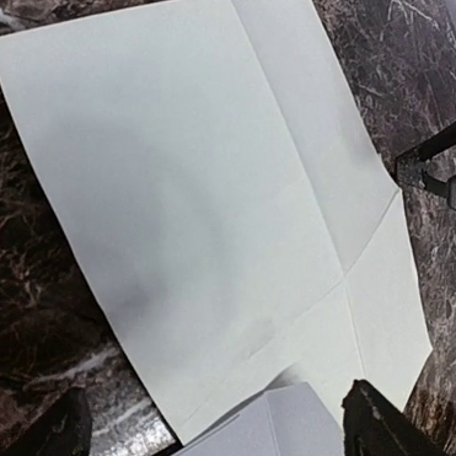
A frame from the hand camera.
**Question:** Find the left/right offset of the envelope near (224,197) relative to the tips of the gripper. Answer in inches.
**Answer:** 0.1 in right

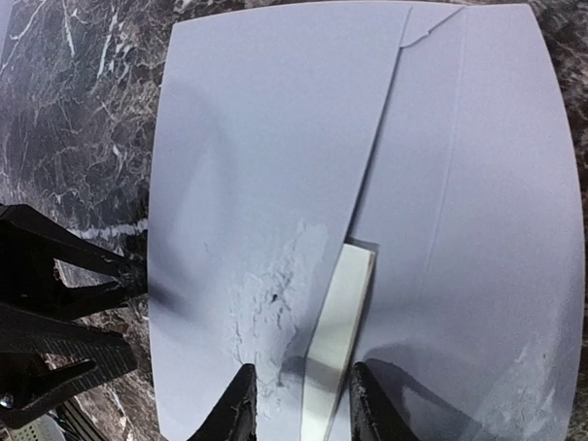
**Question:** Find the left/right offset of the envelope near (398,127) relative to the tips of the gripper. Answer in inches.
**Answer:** 1.0 in right

